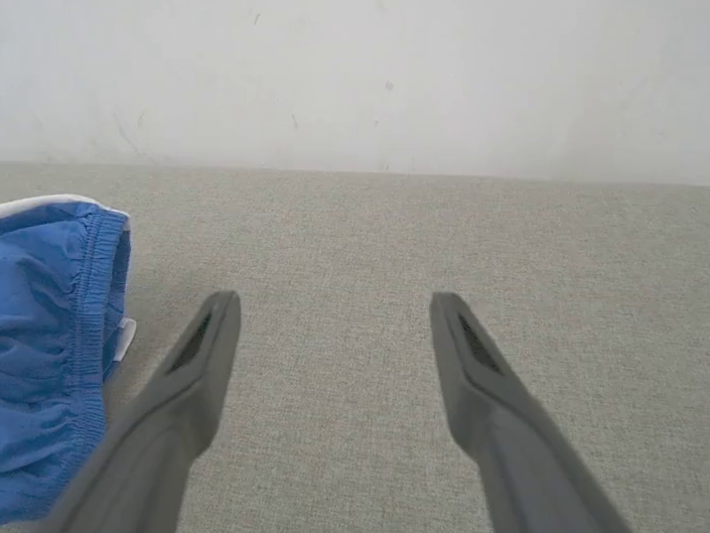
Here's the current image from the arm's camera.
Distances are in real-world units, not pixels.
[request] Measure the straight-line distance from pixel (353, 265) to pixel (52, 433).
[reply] 0.223 m
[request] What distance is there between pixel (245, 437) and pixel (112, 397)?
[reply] 0.090 m
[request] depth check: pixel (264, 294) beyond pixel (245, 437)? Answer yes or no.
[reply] Yes
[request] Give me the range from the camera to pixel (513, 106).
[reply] 0.586 m
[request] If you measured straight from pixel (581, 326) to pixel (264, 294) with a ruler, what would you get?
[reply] 0.219 m
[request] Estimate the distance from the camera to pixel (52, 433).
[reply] 0.239 m
